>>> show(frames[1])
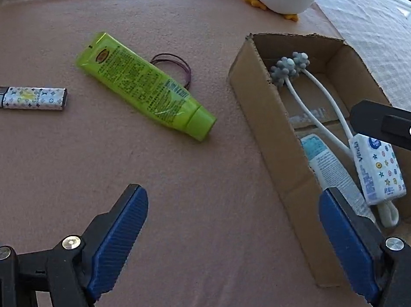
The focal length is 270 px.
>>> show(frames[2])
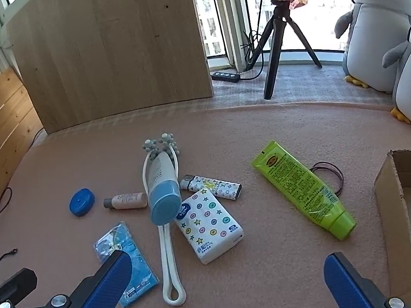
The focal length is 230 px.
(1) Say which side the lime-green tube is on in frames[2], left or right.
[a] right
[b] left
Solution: a
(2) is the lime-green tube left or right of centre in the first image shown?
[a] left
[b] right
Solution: a
